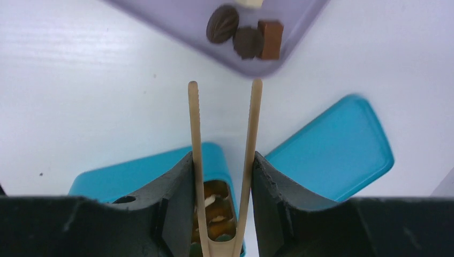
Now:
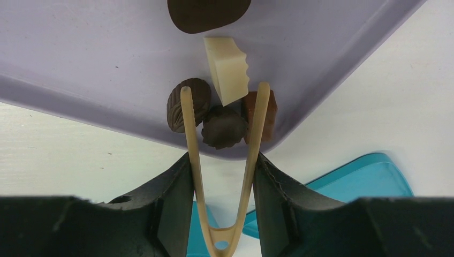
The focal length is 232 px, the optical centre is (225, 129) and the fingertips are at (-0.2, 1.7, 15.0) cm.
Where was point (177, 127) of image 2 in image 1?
[216, 37]
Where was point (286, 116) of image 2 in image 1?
[289, 41]
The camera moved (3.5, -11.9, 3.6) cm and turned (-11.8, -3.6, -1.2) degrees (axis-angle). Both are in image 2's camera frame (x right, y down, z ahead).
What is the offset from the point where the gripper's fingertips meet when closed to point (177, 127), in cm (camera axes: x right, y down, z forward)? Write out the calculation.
Match in image 1: (216, 37)
Lens distortion: small
Without the rotation = (216, 37) rotated by (11.8, 3.6, 1.2) degrees = (233, -24)
Shift in y = -24 − 127 = -151 px
Pixels from centre = -24 − 129 = -153 px
Depth = (focal length × move down − pixels from centre × move ahead) / shift = (232 × (-11.9) − (-153) × 3.6) / (-151) = (-2760.8 − (-550.8)) / (-151) = -2210 / (-151) = 14.6 cm
Right of the camera = (x − centre x) × depth / focal length = (177 − 225) × 14.6 / 232 = -3.0 cm
Down from the camera = (y − centre y) × depth / focal length = (127 − 129) × 14.6 / 232 = -0.1 cm
From the fingertips = (right, down, depth) − fingertips = (-3.0, -0.1, 14.6) − (-0.2, 1.7, 15.0) = (-2.8, -1.8, -0.4) cm
Would the fingertips close on that exact spot? maybe
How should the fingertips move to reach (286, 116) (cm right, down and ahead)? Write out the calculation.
Match in image 1: (289, 41)
Lens distortion: small
Without the rotation = (289, 41) rotated by (11.8, 3.6, 1.2) degrees = (316, -20)
Shift in y = -20 − 116 = -136 px
Pixels from centre = -20 − 129 = -149 px
Depth = (focal length × move down − pixels from centre × move ahead) / shift = (232 × (-11.9) − (-149) × 3.6) / (-136) = (-2760.8 − (-536.4)) / (-136) = -2224.4 / (-136) = 16.4 cm
Right of the camera = (x − centre x) × depth / focal length = (286 − 225) × 16.4 / 232 = 4.3 cm
Down from the camera = (y − centre y) × depth / focal length = (116 − 129) × 16.4 / 232 = -0.9 cm
From the fingertips = (right, down, depth) − fingertips = (4.3, -0.9, 16.4) − (-0.2, 1.7, 15.0) = (4.5, -2.6, 1.4) cm
Would the fingertips close on that exact spot? no
